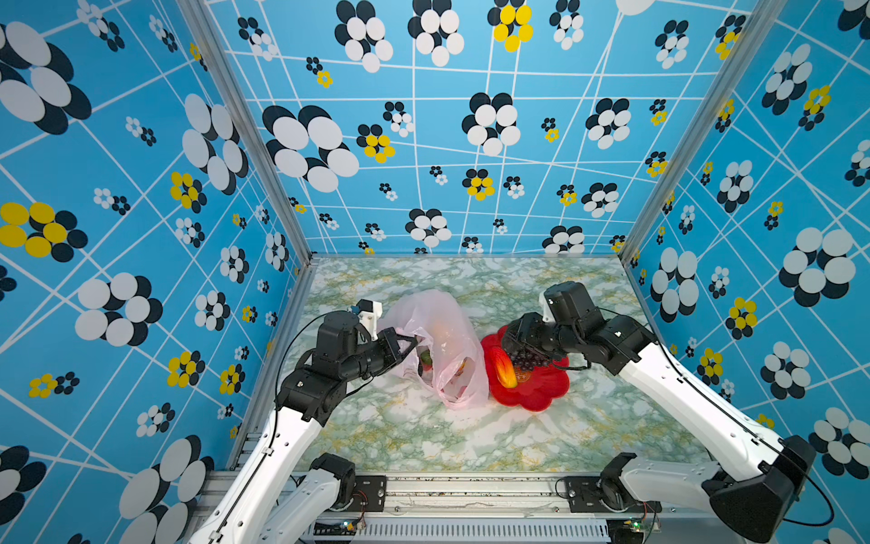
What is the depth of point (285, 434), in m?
0.459
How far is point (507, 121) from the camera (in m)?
0.906
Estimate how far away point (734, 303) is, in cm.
80.1
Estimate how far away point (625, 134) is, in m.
0.926
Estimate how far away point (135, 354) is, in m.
0.594
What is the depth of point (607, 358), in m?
0.498
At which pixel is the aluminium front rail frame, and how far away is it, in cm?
(420, 508), 74.0 cm
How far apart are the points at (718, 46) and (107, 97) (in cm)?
122.2
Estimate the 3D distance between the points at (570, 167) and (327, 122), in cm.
70.3
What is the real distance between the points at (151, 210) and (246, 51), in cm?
44.5
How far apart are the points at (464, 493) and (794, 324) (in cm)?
77.6
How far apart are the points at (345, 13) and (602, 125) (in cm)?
68.8
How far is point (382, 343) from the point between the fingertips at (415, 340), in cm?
10.3
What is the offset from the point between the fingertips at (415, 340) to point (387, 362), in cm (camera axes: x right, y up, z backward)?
-4.5, -2.7, 9.1
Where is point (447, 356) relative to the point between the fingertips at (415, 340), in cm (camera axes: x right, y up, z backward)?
6.8, -5.6, -10.5
